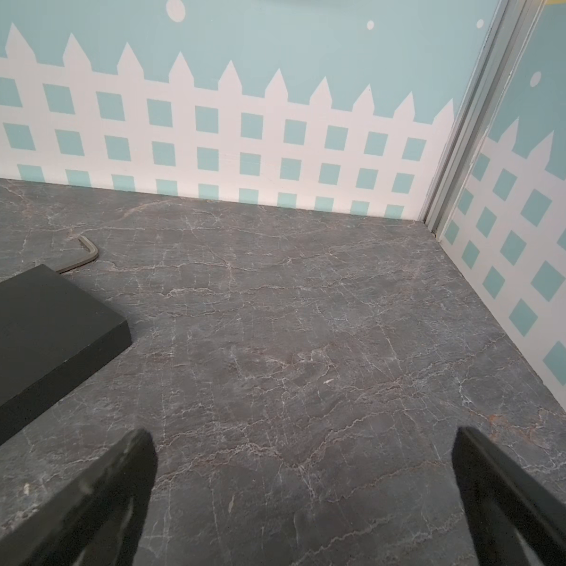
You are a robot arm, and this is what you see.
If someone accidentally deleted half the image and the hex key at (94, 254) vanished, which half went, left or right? left
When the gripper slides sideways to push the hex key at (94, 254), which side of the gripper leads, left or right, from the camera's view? left
